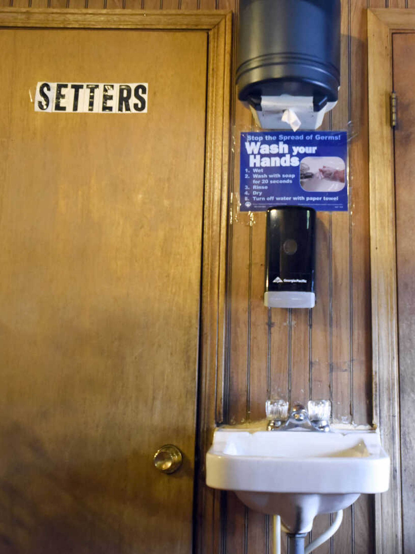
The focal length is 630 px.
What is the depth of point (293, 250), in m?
1.896
